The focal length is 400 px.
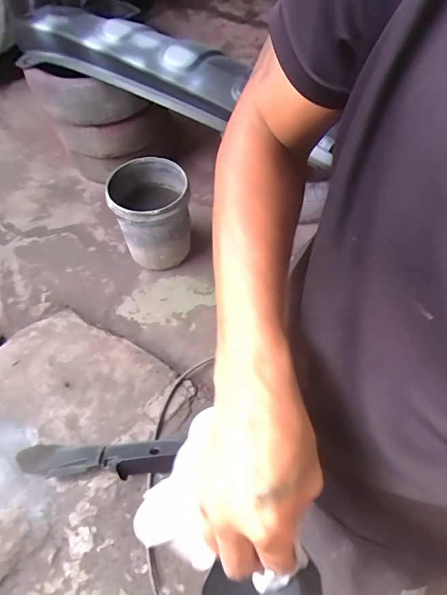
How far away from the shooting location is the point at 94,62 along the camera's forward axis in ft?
4.645

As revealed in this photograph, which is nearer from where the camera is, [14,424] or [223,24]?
[14,424]

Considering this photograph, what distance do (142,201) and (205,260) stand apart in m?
0.330

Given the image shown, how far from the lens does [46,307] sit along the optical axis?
1.598 metres

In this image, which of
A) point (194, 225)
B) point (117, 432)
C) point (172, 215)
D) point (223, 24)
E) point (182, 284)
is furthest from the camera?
point (223, 24)

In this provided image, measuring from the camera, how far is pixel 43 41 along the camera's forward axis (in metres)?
1.527

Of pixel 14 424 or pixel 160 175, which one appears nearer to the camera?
pixel 14 424

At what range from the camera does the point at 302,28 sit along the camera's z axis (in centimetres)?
25.8

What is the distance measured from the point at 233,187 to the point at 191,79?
1.032m

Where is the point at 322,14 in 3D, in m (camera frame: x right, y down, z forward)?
(0.059, -0.167, 0.238)

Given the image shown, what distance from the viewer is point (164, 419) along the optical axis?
1.306 m

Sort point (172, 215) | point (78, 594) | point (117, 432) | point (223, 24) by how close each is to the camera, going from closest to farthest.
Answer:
point (78, 594) → point (117, 432) → point (172, 215) → point (223, 24)

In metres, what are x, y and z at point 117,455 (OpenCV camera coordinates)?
(-0.314, 0.469, 1.191)

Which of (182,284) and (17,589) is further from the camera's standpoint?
(182,284)

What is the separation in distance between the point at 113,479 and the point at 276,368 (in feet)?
3.638

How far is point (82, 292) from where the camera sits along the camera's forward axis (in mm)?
1647

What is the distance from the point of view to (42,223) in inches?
72.45

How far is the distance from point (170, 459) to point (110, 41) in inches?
52.84

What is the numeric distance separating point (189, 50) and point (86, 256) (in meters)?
0.907

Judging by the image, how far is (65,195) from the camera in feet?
6.341

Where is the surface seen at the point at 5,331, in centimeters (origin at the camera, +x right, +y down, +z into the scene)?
(-86.3, 13.3, 159.1)

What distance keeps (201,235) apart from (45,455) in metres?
1.074

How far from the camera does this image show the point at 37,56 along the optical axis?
1532 mm
